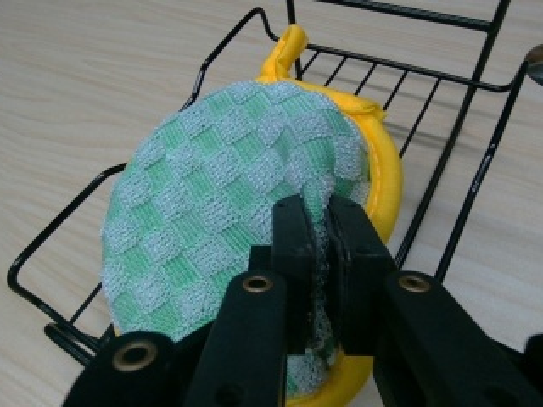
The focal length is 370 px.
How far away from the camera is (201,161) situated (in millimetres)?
131

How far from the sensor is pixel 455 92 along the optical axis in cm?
22.6

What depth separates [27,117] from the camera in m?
0.290

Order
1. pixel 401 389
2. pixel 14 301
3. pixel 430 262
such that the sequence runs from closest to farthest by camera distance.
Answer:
pixel 401 389, pixel 430 262, pixel 14 301

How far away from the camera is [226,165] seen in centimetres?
12.6

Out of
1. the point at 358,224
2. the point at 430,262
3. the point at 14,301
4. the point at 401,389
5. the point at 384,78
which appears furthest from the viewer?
the point at 384,78

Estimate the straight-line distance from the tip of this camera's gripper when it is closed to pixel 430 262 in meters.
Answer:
0.091

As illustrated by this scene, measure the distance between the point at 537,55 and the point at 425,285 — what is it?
24.8cm

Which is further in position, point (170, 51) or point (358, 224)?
point (170, 51)

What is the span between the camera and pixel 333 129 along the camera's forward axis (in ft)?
0.374

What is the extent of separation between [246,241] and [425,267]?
0.102m

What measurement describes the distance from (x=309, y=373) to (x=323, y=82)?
0.668 feet

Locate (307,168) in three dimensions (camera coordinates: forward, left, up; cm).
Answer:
(10.6, -1.1, 1.0)

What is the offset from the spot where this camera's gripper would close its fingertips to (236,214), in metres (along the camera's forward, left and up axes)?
(0.005, 0.023, 0.003)

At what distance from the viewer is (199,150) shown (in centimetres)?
13.4

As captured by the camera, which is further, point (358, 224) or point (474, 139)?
point (474, 139)

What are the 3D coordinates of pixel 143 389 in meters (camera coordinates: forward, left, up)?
(0.051, 0.018, -0.026)

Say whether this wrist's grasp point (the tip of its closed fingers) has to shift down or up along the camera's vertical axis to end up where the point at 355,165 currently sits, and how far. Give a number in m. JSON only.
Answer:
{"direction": "up", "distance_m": 0.019}

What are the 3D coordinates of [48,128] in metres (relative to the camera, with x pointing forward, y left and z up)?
(0.279, 0.167, 0.057)

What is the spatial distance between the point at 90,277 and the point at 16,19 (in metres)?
0.334

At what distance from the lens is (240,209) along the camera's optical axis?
117mm

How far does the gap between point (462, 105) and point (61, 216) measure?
0.674 feet

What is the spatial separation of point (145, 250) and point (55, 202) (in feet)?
0.476

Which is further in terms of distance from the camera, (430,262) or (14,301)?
(14,301)

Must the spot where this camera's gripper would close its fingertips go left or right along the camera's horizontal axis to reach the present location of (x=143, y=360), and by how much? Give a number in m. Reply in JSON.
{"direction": "left", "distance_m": 0.031}

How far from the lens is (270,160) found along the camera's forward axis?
0.120m

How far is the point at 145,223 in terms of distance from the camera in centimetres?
13.2
